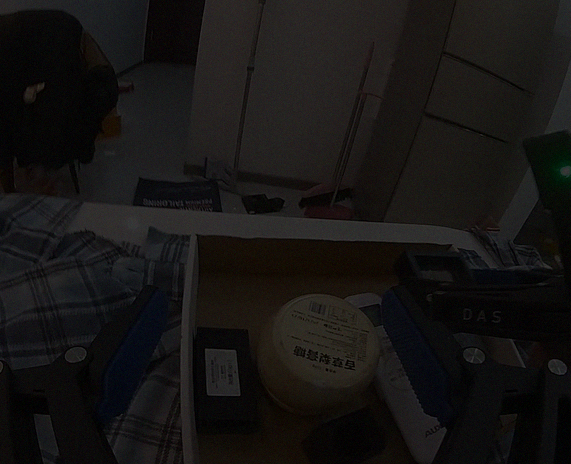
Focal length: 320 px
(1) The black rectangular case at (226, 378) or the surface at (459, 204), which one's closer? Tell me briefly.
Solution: It looks like the black rectangular case at (226, 378) is nearer.
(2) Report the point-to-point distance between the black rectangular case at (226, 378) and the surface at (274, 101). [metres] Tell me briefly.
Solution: The distance is about 1.46 m.
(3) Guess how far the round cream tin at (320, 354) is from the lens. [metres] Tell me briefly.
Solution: 0.16 m, roughly.
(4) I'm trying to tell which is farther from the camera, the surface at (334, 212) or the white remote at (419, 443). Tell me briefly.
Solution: The surface at (334, 212), by depth.
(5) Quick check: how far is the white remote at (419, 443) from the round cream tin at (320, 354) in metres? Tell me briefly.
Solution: 0.09 m
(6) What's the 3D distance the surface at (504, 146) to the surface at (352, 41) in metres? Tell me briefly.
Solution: My estimate is 0.84 m.
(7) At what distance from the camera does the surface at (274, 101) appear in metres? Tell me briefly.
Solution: I'd say 1.45 m.
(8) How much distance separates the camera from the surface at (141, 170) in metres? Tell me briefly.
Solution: It's 1.62 m away.
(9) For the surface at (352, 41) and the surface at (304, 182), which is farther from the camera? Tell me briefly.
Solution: The surface at (304, 182) is farther.
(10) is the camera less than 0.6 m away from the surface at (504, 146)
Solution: No
